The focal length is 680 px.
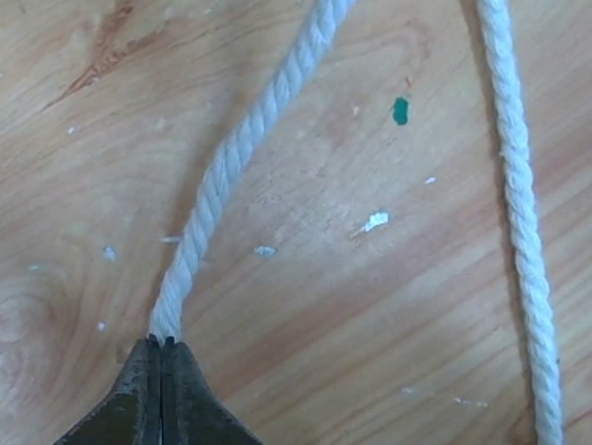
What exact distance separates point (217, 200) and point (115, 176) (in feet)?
0.076

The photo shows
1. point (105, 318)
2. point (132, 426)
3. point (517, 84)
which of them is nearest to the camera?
point (132, 426)

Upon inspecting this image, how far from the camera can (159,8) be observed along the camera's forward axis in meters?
0.148

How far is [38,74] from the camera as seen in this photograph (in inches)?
5.57

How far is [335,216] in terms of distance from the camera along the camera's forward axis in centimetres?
15.9

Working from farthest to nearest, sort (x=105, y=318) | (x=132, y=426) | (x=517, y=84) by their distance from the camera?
(x=517, y=84), (x=105, y=318), (x=132, y=426)

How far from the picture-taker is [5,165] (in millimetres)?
140

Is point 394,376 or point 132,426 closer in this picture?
point 132,426

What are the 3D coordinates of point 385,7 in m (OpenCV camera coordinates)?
(0.019, -0.048, 0.161)

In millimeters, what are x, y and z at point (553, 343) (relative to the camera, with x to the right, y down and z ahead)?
(58, 28, 168)

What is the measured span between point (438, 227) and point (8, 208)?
0.320 feet

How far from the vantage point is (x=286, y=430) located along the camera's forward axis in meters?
0.156

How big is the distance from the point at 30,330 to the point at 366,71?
0.095 metres

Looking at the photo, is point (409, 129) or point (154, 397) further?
point (409, 129)

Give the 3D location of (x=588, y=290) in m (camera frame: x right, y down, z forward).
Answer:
(0.068, 0.017, 0.175)

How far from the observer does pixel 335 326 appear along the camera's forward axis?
15.9 centimetres

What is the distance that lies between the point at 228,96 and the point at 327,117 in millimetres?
23

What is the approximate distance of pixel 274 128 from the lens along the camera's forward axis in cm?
15.5

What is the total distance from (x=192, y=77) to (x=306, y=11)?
29 mm

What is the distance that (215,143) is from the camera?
15.2 centimetres

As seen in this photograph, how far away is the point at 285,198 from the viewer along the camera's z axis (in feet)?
0.511

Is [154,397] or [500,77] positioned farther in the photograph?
[500,77]

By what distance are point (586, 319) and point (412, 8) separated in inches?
3.30
